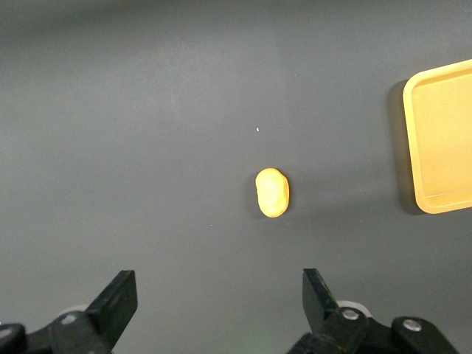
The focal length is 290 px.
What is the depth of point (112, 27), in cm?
53.4
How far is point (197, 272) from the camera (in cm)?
62.8
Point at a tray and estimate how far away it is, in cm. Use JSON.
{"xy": [436, 94], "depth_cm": 51.4}
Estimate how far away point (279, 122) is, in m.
0.55
